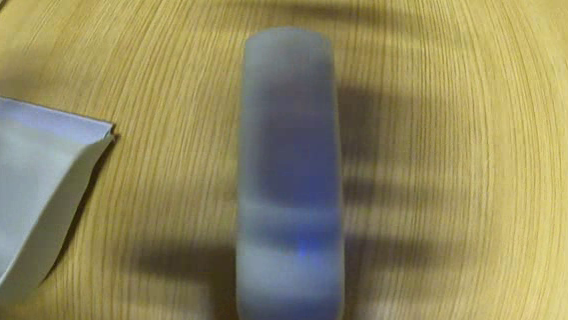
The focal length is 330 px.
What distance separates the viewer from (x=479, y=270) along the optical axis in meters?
0.139

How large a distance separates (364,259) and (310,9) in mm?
155

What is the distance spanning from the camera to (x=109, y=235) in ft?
0.469

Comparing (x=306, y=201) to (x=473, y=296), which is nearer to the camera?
(x=306, y=201)

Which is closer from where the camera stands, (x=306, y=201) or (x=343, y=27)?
(x=306, y=201)

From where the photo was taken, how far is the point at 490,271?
13.8 cm

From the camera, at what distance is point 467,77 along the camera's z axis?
15.9cm

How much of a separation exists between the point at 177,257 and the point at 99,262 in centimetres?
4.6

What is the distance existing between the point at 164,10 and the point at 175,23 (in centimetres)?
1.6

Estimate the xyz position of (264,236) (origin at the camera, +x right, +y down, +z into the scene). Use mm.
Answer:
(-6, 26, 94)

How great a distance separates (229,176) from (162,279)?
0.067 metres

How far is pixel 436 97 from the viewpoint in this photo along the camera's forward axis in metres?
0.157

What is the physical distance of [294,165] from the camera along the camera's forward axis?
9.9 centimetres

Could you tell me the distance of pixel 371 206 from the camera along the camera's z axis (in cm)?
14.5

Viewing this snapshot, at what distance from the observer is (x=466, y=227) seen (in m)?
0.143

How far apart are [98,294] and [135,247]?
0.133ft

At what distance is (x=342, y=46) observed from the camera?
16.2 centimetres

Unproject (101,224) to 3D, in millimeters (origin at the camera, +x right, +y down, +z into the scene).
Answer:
(-95, 36, 144)

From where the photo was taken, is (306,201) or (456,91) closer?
(306,201)

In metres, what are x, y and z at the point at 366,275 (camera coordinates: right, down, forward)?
(0.040, 0.061, 0.139)
